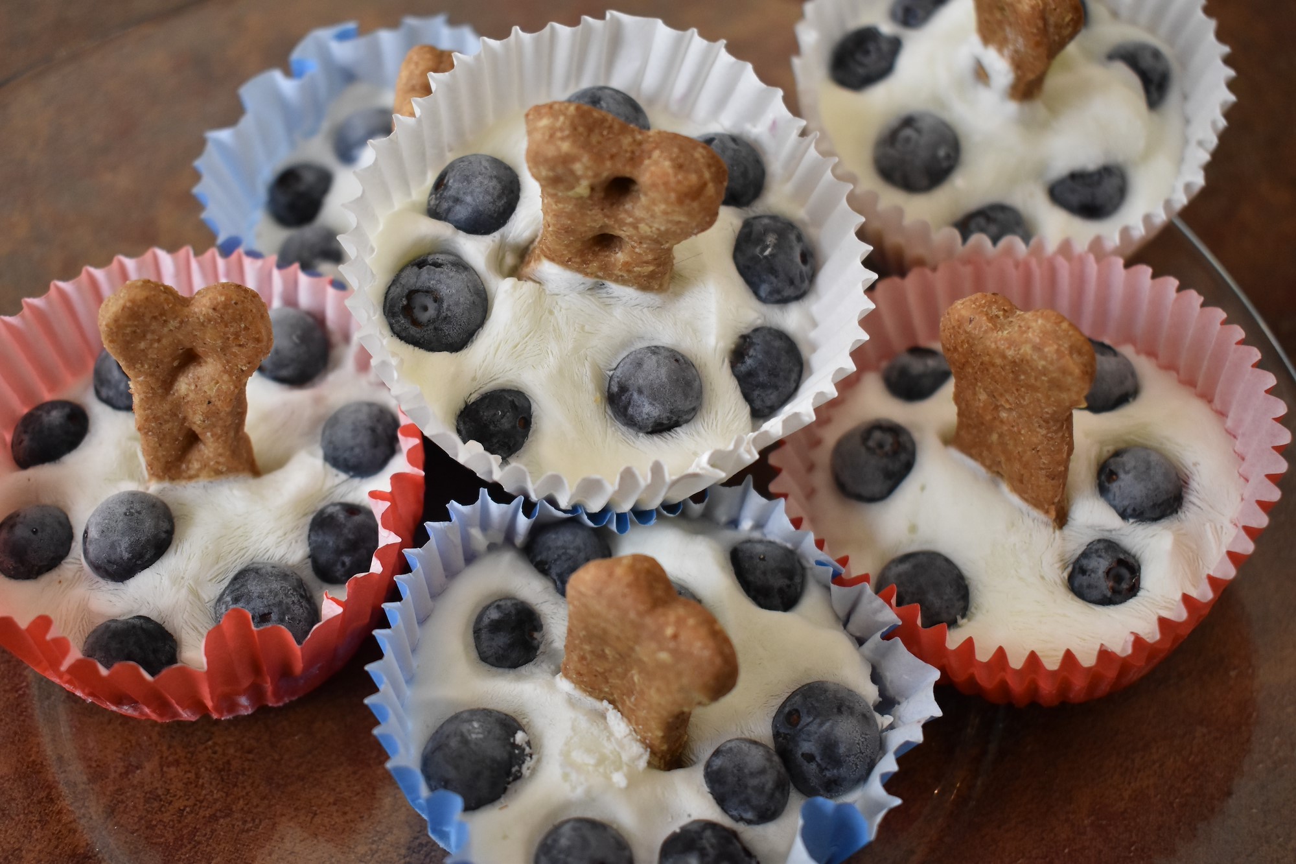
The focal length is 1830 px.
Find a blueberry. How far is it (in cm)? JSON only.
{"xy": [825, 738], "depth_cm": 21.3}
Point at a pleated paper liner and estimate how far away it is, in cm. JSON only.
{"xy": [1113, 325], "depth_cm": 26.1}
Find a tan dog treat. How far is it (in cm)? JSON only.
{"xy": [1016, 393], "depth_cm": 22.8}
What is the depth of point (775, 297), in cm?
23.7
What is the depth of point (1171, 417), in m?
0.248
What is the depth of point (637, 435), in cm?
22.7
